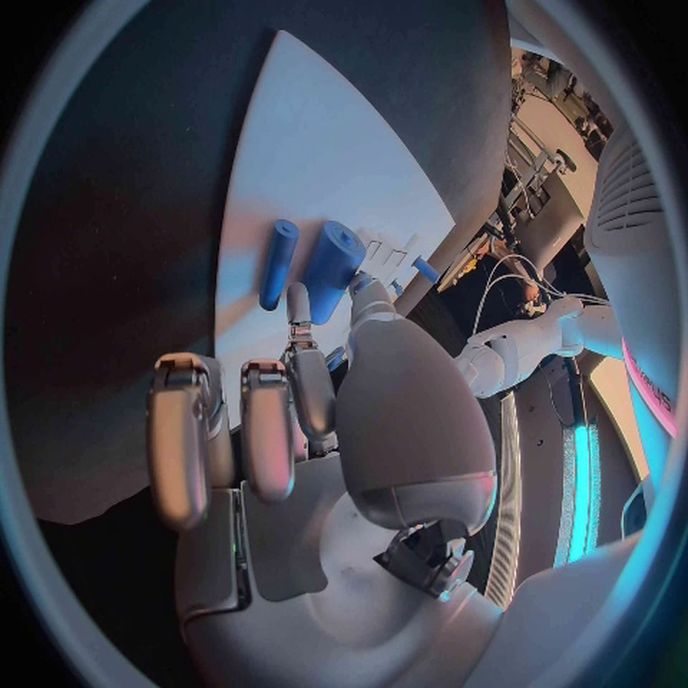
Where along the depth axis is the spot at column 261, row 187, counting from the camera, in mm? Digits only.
74
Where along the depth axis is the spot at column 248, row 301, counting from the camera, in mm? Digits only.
124
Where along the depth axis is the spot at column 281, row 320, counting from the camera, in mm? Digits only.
171
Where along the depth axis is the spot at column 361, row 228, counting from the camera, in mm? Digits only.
148
